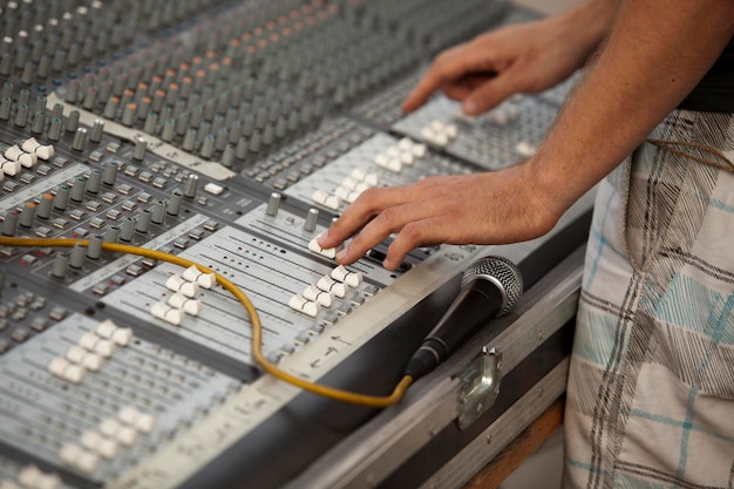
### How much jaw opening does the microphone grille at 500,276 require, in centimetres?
5.2

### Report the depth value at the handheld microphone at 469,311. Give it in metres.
1.439

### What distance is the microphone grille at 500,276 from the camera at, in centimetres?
146.9

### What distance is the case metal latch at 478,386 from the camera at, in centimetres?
143.2

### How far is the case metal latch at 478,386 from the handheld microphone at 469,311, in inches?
2.7

